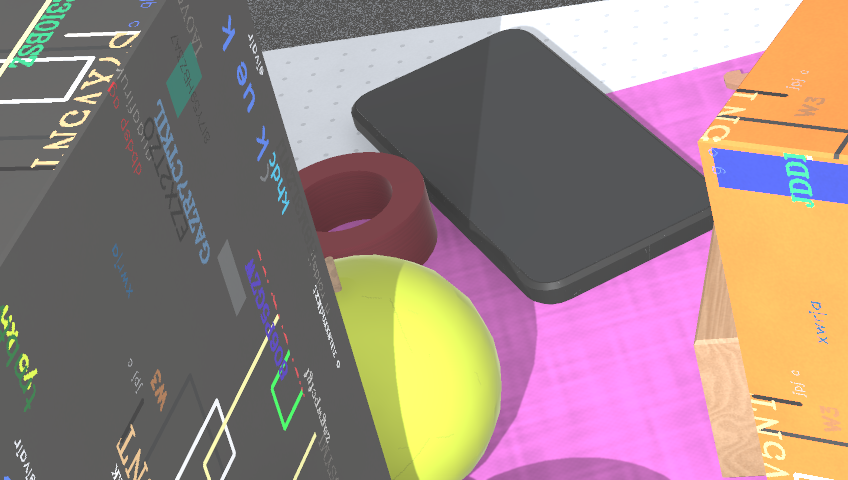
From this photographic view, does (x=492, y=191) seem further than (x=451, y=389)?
Yes

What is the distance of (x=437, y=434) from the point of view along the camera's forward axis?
2.574 ft

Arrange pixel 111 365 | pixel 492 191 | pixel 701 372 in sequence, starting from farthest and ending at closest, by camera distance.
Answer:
pixel 492 191 > pixel 701 372 > pixel 111 365

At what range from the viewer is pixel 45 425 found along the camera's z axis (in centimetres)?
58.0

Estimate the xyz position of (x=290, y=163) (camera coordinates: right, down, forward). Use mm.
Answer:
(-31, -18, 696)

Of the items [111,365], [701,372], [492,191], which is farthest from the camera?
[492,191]

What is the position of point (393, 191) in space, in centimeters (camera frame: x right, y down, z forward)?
(-0.9, -1.5, 91.7)

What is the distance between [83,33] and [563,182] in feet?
1.03

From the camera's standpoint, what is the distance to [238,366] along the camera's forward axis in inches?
26.26

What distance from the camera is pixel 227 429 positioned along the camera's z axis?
66.1 centimetres

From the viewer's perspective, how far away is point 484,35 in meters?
1.02

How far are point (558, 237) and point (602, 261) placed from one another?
20mm

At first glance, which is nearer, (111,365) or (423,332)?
(111,365)

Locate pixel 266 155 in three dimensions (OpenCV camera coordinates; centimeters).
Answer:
(-3.6, -2.0, 68.3)

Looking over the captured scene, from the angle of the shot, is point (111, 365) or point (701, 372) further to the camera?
point (701, 372)

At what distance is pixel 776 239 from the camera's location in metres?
0.64

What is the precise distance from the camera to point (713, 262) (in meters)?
0.80

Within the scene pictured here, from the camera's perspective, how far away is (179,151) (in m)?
0.64

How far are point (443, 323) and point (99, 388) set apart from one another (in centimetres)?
20.1

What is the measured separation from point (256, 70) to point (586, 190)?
252 millimetres

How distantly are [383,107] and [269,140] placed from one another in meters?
0.29

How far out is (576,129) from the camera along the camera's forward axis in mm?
942

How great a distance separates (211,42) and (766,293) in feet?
0.44
